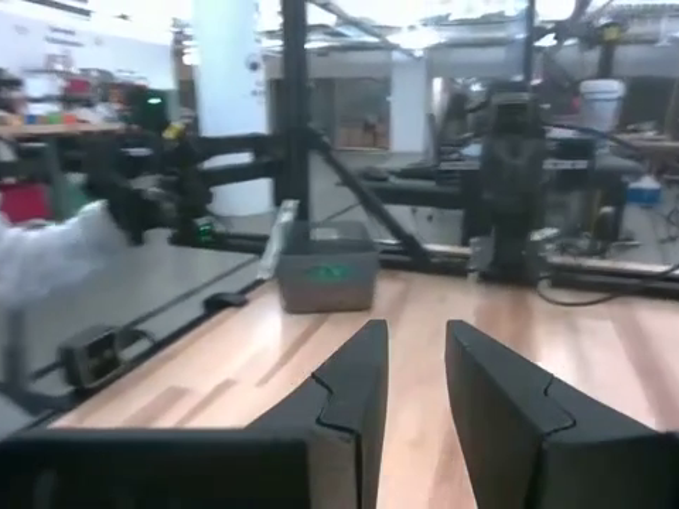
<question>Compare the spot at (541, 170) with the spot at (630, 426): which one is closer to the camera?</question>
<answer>In the depth comparison of the spot at (541, 170) and the spot at (630, 426), the closer one is the spot at (630, 426).</answer>
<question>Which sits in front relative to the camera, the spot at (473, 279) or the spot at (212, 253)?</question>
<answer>Of the spot at (473, 279) and the spot at (212, 253), the camera is closer to the spot at (473, 279).</answer>
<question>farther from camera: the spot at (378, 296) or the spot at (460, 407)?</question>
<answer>Comparing the spot at (378, 296) with the spot at (460, 407), the object at greater depth is the spot at (378, 296).</answer>
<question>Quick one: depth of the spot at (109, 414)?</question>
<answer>In this image, the depth of the spot at (109, 414) is roughly 41.4 cm.</answer>
